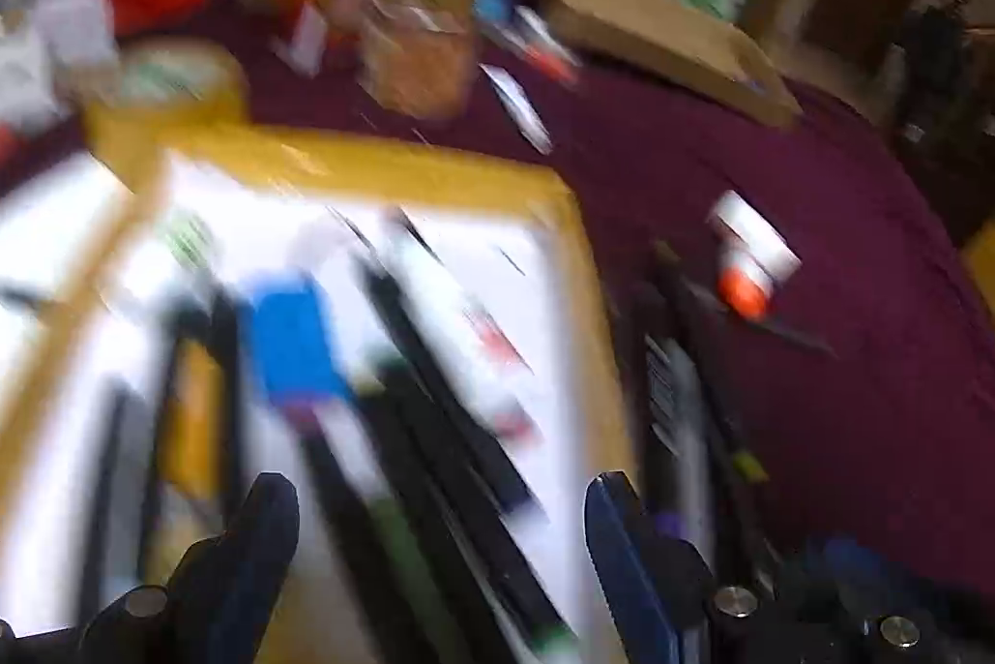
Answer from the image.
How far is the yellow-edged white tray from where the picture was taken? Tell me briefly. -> 241 mm or so.
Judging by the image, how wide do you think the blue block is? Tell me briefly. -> Just about 35 mm.
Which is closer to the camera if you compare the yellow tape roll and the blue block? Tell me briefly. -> The blue block.
